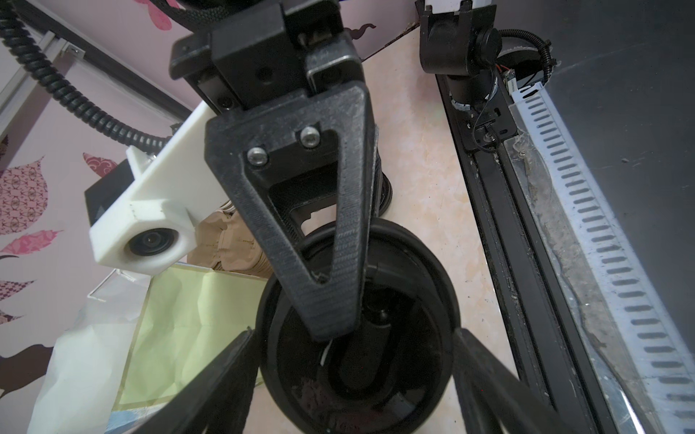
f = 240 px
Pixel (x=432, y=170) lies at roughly 40 cm from the camera.
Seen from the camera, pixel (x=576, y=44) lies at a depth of 34 cm.
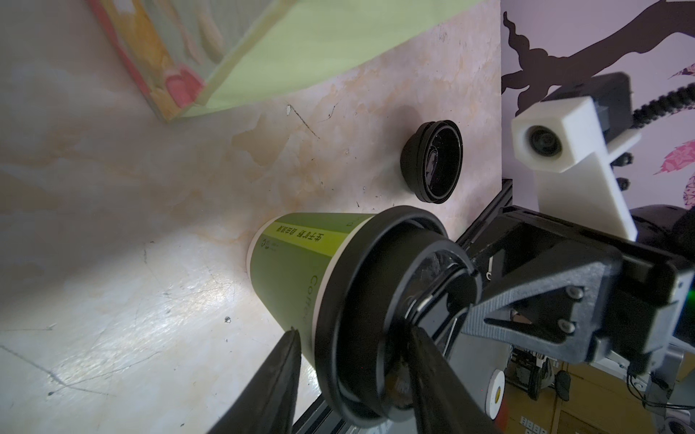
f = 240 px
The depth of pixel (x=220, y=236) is 16 cm.
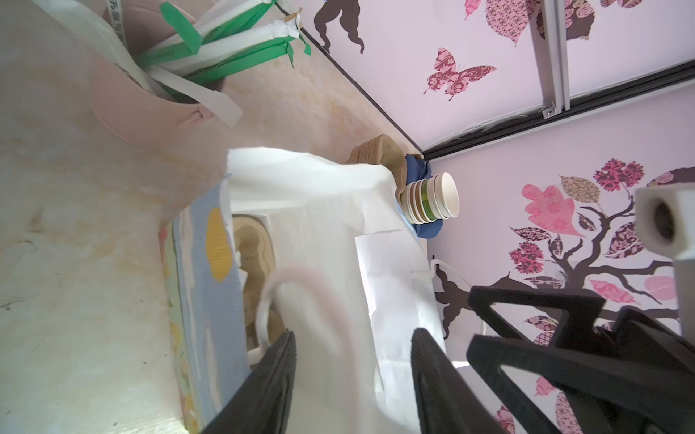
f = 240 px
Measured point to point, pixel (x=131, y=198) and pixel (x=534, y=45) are 83 cm apart.
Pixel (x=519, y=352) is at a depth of 12 cm.
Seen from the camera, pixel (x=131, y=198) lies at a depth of 27 cm.
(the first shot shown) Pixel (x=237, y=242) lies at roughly 44 cm from the camera.
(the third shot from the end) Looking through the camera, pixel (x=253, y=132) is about 9 cm away.
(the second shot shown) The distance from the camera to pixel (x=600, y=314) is 14 cm.
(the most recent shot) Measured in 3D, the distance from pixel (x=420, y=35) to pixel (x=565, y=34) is 32 cm.
